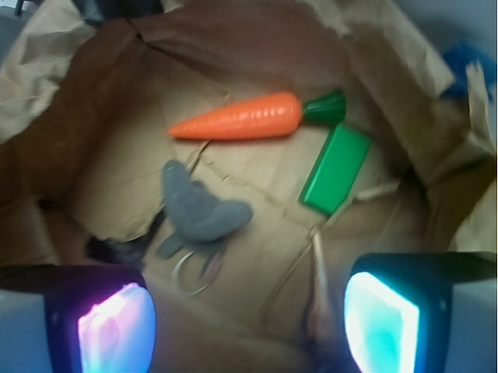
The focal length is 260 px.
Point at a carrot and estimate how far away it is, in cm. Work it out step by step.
Pixel: (237, 120)
Edge pixels: (231, 104), (240, 140)
Span in the image = √((240 - 231)² + (140 - 104)²) = 37 px
Physical span ≈ 2.6 cm
Depth = focal length · physical span / span in the image = 260 · 2.6 / 37 = 18.3 cm
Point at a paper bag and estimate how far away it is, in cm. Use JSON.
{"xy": [71, 47], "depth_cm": 11.4}
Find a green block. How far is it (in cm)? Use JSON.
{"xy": [336, 170], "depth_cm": 18.5}
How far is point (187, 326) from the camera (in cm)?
19.8
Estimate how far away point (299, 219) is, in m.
0.20
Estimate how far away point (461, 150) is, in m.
0.11
